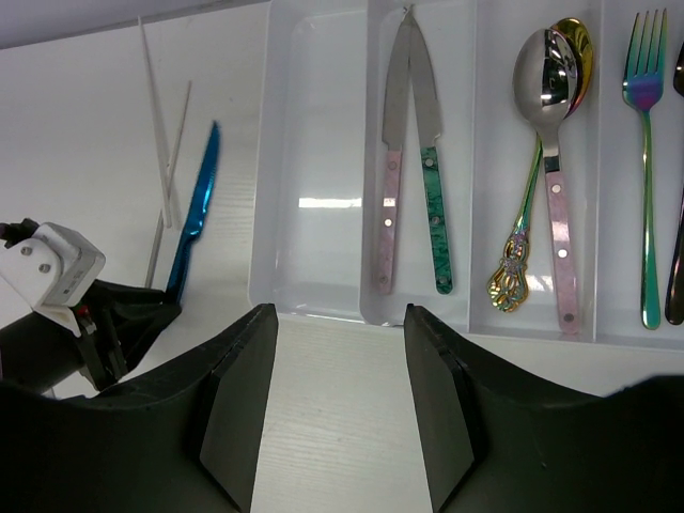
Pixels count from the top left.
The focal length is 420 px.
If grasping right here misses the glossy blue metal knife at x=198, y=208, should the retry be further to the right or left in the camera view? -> Left.
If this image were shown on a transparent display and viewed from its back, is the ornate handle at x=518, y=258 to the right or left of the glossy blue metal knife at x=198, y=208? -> Left.
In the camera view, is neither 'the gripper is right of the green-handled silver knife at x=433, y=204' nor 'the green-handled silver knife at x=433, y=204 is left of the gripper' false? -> No.
